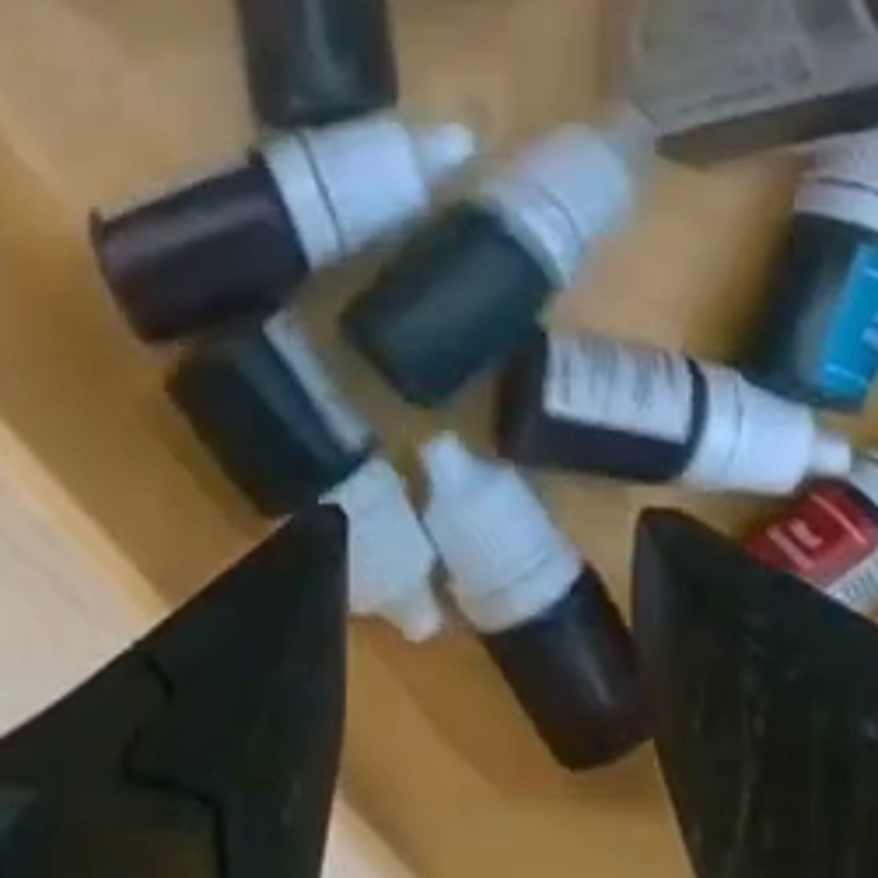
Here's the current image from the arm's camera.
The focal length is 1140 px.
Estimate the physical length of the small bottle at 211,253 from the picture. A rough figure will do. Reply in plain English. It's 2in long.
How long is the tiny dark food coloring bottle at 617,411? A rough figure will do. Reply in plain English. My estimate is 2in.
